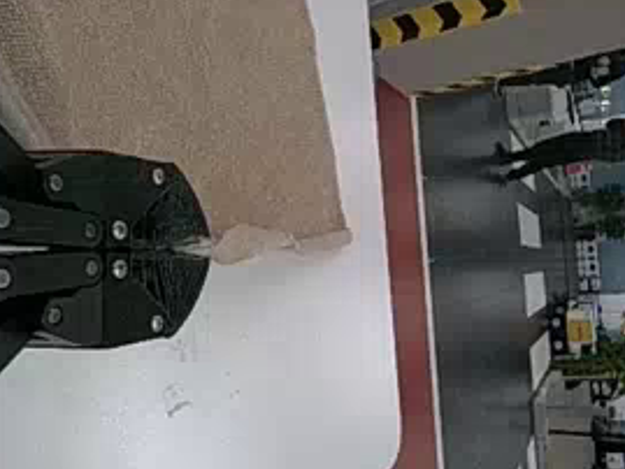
How far back from the lens is the towel near column 168, row 87?
Answer: Close to 33.6 cm.
Which would the camera see as farther away: the spot at column 259, row 467 or the spot at column 509, row 393?
Answer: The spot at column 509, row 393 is deeper.
Looking at this photo, what's the depth of the spot at column 275, row 395?
Answer: Roughly 38.5 cm.
In the actual world, the towel near column 168, row 87 is how far from the spot at column 282, row 349?
Answer: About 20.6 cm apart.
